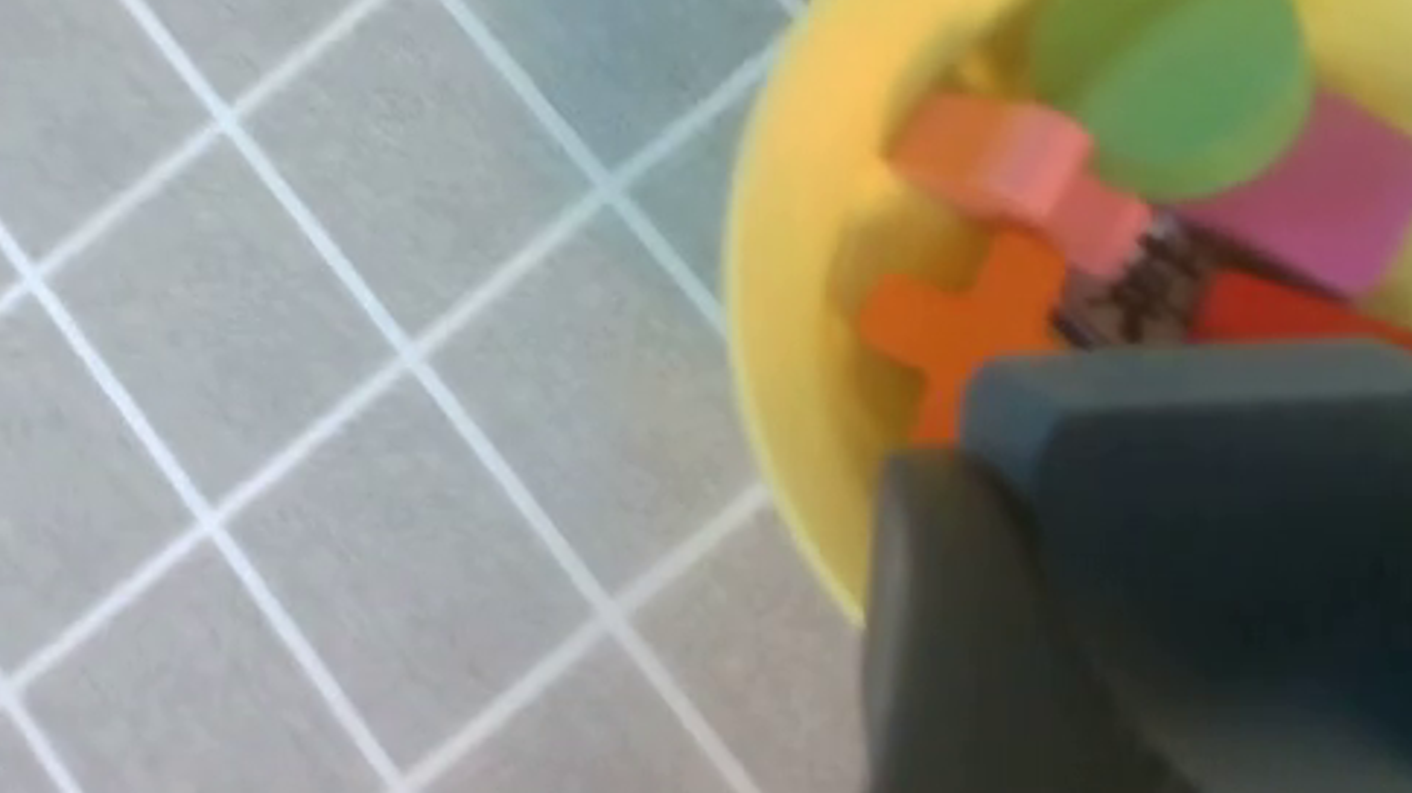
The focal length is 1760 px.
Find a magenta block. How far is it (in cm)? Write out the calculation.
Location: (1331, 196)
Edge pixels: (1270, 260), (1361, 108)
Apparent size = √((1361 - 1270)² + (260 - 108)²) = 177 px
Actual size ≈ 2.3 cm
Distance = focal length · actual size / apparent size = 1760 · 2.3 / 177 = 22.9 cm
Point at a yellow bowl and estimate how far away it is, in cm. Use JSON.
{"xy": [777, 228], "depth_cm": 22.7}
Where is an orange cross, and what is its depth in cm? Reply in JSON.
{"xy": [949, 330], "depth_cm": 23.5}
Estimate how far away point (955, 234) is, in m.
0.249
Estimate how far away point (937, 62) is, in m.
0.242
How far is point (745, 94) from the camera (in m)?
0.264
